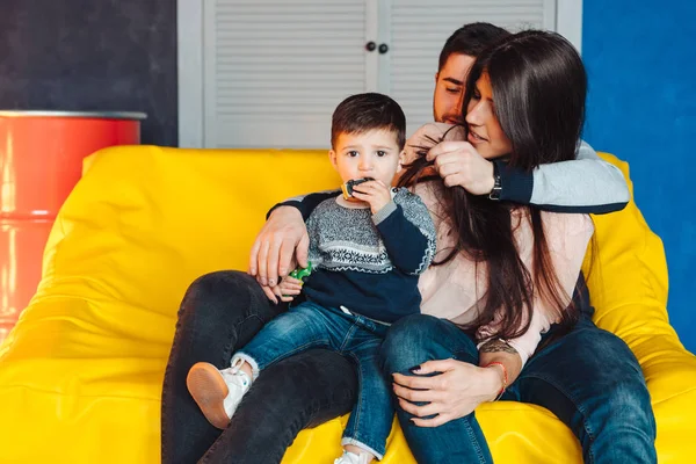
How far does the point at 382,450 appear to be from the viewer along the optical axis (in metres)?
1.51

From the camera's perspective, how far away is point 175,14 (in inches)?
135

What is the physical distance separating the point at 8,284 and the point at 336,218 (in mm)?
1313

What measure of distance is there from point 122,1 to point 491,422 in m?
2.41

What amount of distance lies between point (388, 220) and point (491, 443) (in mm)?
412

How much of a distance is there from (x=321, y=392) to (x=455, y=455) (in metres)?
0.23

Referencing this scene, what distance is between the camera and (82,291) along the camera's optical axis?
2070 millimetres

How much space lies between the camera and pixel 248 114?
11.3 ft

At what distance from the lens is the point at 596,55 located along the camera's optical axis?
10.8 feet

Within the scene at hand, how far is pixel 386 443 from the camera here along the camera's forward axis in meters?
1.57

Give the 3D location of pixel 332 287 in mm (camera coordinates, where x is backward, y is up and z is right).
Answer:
(-1678, -98, -28)

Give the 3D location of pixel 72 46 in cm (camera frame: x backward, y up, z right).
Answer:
(-343, 67, -100)

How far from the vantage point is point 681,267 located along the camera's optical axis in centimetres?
328

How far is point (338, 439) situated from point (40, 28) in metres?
2.41

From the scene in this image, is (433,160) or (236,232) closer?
(433,160)

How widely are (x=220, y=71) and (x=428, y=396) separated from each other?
225cm

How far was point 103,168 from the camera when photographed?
7.56 feet

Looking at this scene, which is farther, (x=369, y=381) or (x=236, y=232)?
(x=236, y=232)

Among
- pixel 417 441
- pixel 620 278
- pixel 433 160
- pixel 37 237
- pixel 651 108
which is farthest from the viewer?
pixel 651 108

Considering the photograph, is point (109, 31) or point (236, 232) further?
point (109, 31)

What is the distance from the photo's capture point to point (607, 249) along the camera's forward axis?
2.15 meters

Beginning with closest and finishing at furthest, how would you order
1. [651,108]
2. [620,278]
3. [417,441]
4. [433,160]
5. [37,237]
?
[417,441]
[433,160]
[620,278]
[37,237]
[651,108]

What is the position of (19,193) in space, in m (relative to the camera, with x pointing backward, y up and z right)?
(-2.61, 0.11, -0.91)
